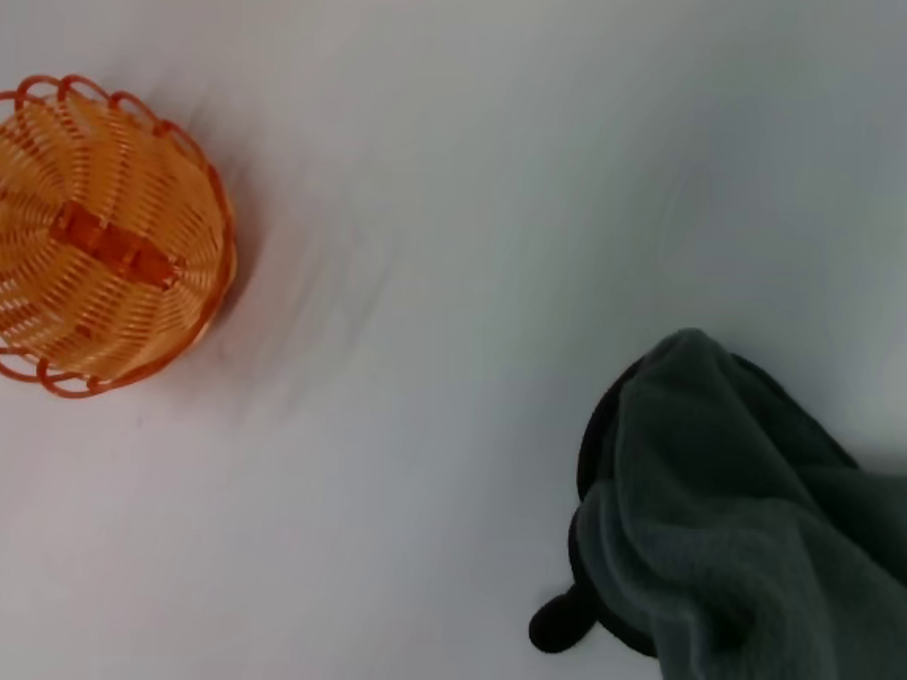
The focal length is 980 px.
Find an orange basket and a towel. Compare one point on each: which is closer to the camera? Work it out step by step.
Orange basket: at (112, 255), depth ≈ 41.7 cm
Towel: at (739, 553), depth ≈ 30.5 cm
Compare the depths: 30.5 < 41.7
Closer: towel
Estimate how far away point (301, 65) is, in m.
0.41
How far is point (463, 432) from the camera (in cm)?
39.8
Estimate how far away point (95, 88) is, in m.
0.43
